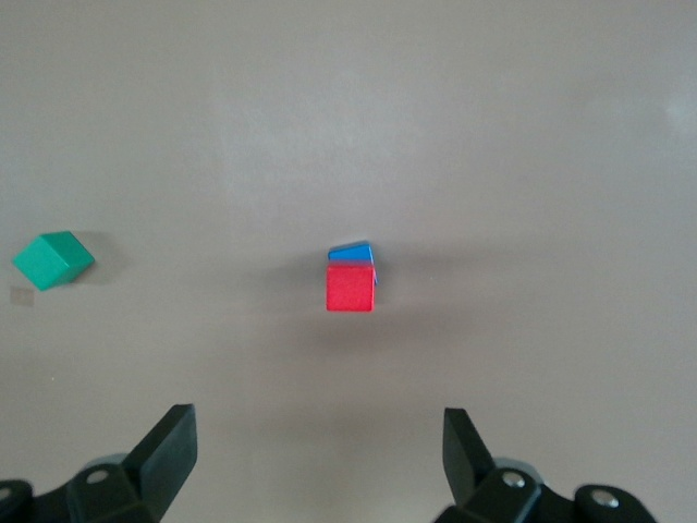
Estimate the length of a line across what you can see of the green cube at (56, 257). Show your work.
Actual size ≈ 6.8 cm
Edges: (30, 280), (76, 240)
Apparent size = sqrt((76 - 30)^2 + (280 - 240)^2) = 61 px
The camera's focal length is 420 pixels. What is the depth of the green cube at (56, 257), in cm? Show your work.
Depth = focal length * actual size / apparent size = 420 * 6.8 / 61 = 46.8 cm
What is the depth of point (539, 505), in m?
0.10
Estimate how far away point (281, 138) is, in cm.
50.9
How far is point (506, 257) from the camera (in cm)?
53.5
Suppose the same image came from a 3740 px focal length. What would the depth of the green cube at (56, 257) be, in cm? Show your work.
Depth = focal length * actual size / apparent size = 3740 * 6.8 / 61 = 416.9 cm
